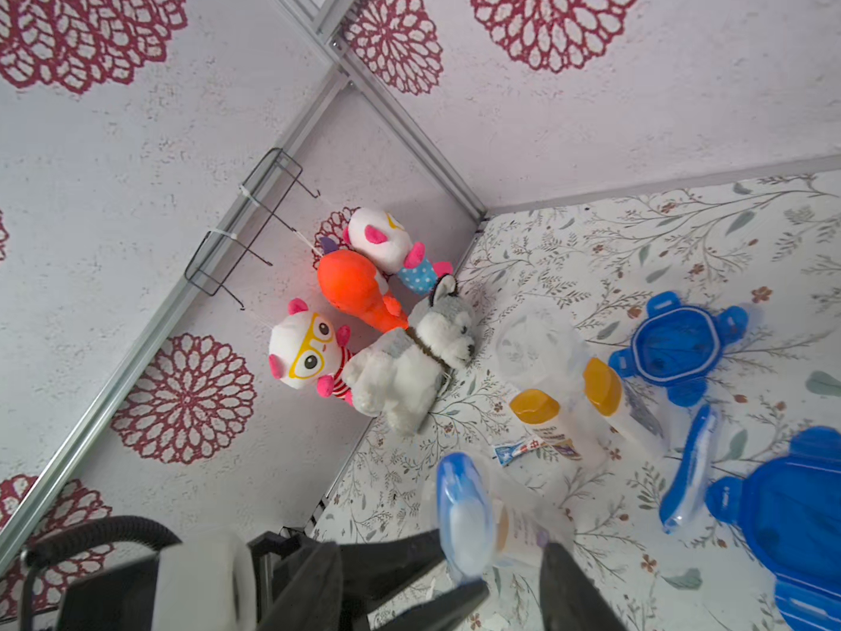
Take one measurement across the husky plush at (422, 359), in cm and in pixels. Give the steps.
Real span ≈ 21.5 cm
Edge pixels: (363, 413), (473, 314)
Span in the image = √((473 − 363)² + (413 − 314)²) = 148 px
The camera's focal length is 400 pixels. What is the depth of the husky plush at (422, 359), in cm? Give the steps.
Distance = focal length × real span ÷ span in the image = 400 × 21.5 ÷ 148 = 58.1 cm
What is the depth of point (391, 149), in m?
0.784
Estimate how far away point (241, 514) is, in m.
0.745
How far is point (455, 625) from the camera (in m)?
0.182
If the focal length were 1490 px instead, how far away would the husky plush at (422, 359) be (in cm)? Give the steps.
Distance = focal length × real span ÷ span in the image = 1490 × 21.5 ÷ 148 = 216.5 cm
